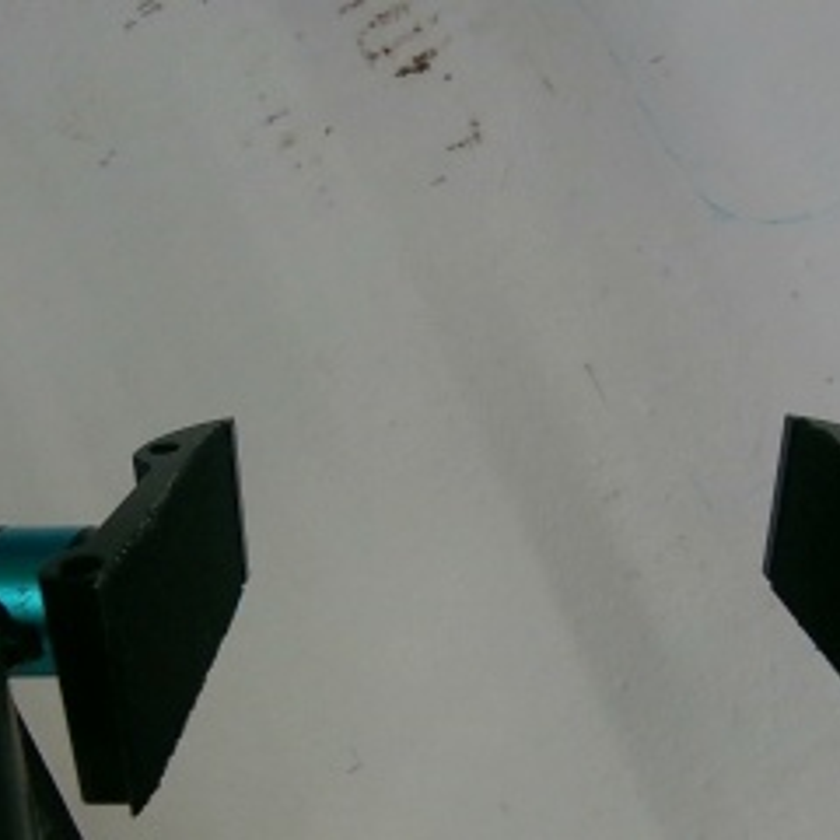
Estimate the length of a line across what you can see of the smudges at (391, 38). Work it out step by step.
Physical span ≈ 3.2 cm
Edges: (358, 38), (446, 38)
Span in the image = 446 − 358 = 88 px
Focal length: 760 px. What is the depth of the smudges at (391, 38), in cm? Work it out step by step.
Distance = focal length × physical span ÷ span in the image = 760 × 3.2 ÷ 88 = 27.6 cm
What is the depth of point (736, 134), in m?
0.266
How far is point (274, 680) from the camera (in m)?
0.266
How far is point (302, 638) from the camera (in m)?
0.266
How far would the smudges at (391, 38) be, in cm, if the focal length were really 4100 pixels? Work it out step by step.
Distance = focal length × physical span ÷ span in the image = 4100 × 3.2 ÷ 88 = 149.1 cm
